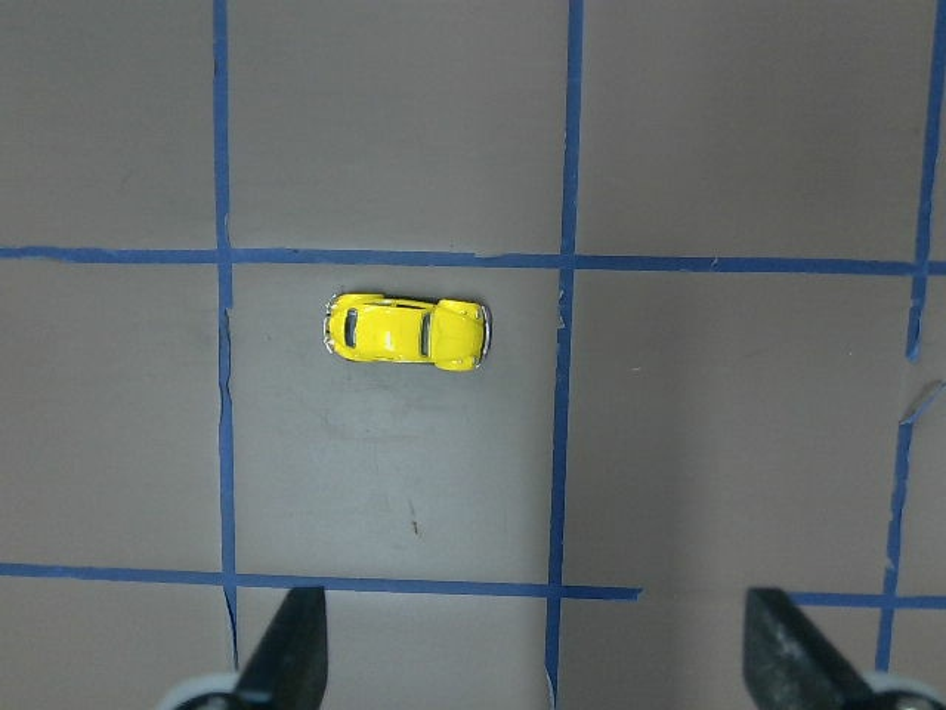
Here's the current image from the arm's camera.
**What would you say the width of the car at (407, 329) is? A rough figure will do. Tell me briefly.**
The span of the car at (407, 329) from edge to edge is 45 mm.

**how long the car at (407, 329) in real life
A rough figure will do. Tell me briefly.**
The estimated length of the car at (407, 329) is 114 mm.

